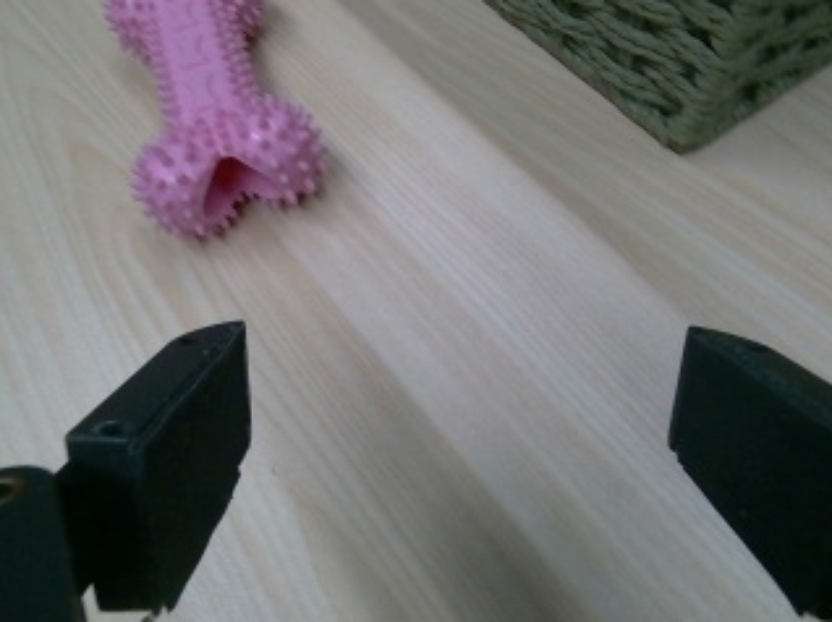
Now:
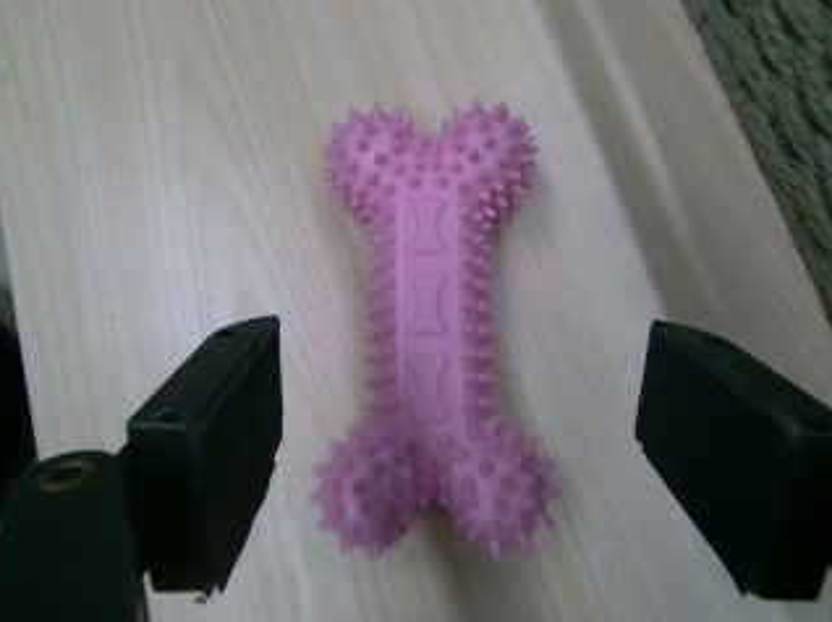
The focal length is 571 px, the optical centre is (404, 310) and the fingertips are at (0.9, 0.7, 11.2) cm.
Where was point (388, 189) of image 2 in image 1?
[149, 7]
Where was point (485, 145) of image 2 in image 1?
out of view
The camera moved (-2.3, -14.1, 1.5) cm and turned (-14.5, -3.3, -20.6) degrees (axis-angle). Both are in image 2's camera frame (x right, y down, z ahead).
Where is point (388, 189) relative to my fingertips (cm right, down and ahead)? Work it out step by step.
In image 1: (149, 7)
Lens distortion: small
Without the rotation = (149, 7) rotated by (14.5, 3.3, 20.6) degrees = (311, -286)
Disparity in y = -286 - 189 = -475 px
Pixels from centre = -286 - 310 = -596 px
Depth = (focal length * move down - pixels from centre * move ahead) / disparity = (571 * (-14.1) - (-596) * 1.5) / (-475) = (-8051.1 - (-894)) / (-475) = -7157.1 / (-475) = 15.1 cm
Right of the camera = (x - centre x) * depth / focal length = (388 - 404) * 15.1 / 571 = -0.4 cm
Down from the camera = (y - centre y) * depth / focal length = (189 - 310) * 15.1 / 571 = -3.2 cm
Offset = (right, down, depth) - fingertips = (-0.4, -3.2, 15.1) - (0.9, 0.7, 11.2) = (-1.3, -3.9, 3.9) cm
If I closed now, would that point be between the fingertips? no
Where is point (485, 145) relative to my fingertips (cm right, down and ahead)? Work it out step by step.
In image 1: out of view, so can't triangulate
Estimated depth: about 15.1 cm
Right of the camera = (x - centre x) * depth / focal length = (485 - 404) * 15.1 / 571 = 2.1 cm
Down from the camera = (y - centre y) * depth / focal length = (145 - 310) * 15.1 / 571 = -4.4 cm
Offset = (right, down, depth) - fingertips = (2.1, -4.4, 15.1) - (0.9, 0.7, 11.2) = (1.2, -5.1, 3.9) cm
If I closed now, would that point be between the fingertips? no
